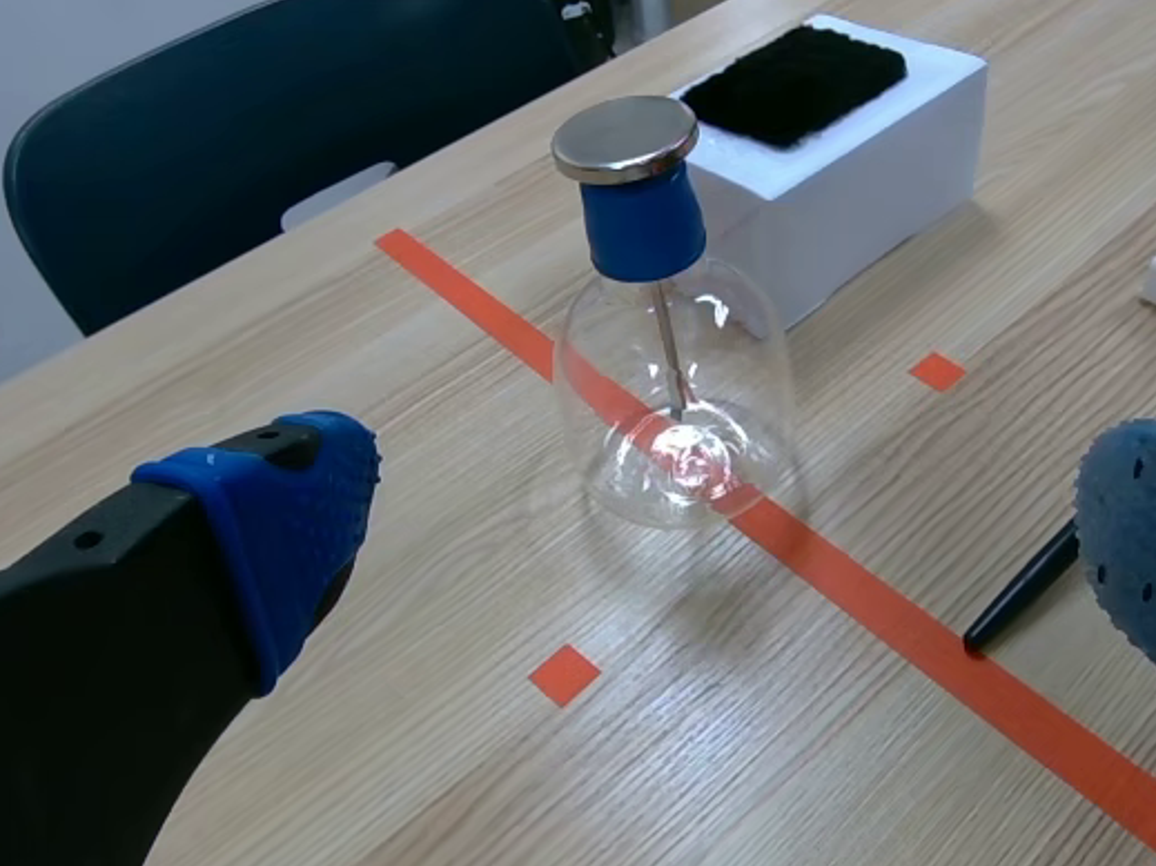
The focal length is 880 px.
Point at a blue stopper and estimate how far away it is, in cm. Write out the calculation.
Pixel: (647, 223)
Edge pixels: (588, 239), (699, 217)
Size in pixels = √((699 - 588)² + (239 - 217)²) = 113 px
Physical size ≈ 3.7 cm
Distance = focal length · physical size / size in pixels = 880 · 3.7 / 113 = 28.8 cm
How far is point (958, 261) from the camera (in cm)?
44.9
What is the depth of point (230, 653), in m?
0.09
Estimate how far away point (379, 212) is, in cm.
56.4
